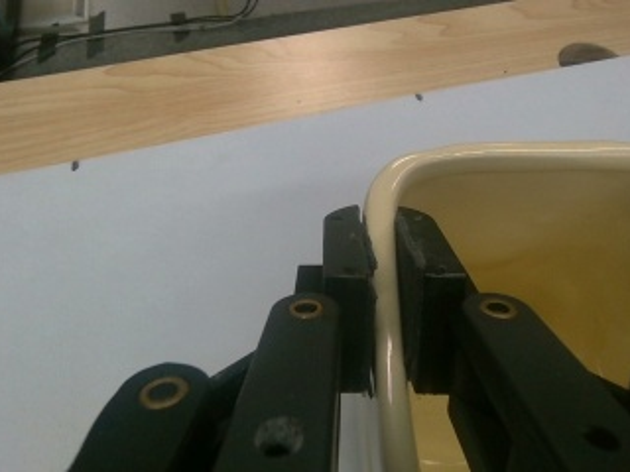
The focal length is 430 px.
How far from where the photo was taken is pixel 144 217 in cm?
21.7

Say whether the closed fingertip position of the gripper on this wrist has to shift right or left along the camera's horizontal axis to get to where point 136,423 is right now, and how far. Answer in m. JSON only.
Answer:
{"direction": "left", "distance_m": 0.037}

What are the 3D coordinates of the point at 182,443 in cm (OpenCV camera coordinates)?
(-1.6, 2.5, 5.2)

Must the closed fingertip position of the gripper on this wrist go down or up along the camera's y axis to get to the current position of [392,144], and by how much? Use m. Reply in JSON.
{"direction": "up", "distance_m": 0.054}

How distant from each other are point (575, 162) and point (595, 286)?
43 millimetres

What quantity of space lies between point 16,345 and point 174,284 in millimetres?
69

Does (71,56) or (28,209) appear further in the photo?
(71,56)

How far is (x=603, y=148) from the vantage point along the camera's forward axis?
3.28 inches

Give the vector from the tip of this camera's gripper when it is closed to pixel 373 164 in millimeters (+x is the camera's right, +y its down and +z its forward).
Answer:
(18, -41, 122)

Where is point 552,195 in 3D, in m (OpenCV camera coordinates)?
(0.052, -0.009, 0.092)

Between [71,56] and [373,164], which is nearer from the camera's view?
[373,164]

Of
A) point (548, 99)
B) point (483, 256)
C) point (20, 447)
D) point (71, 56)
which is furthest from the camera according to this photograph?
point (71, 56)

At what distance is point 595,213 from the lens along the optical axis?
0.094m

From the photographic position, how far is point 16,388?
17.7cm

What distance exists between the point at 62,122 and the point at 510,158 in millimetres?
283

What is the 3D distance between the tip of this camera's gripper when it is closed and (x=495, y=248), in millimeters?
34

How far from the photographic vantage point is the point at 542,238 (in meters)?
0.105

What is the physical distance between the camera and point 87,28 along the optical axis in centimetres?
136.1

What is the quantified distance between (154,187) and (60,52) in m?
1.377

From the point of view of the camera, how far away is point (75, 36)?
133.8 centimetres

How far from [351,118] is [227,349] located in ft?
0.481

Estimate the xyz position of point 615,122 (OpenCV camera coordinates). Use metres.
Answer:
(0.181, -0.068, 0.248)

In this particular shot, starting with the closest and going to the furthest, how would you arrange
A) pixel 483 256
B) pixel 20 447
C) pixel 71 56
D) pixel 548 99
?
1. pixel 483 256
2. pixel 20 447
3. pixel 548 99
4. pixel 71 56

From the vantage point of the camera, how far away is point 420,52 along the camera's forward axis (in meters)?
0.310

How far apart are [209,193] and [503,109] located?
180mm

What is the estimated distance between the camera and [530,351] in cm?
6.0

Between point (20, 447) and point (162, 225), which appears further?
point (162, 225)
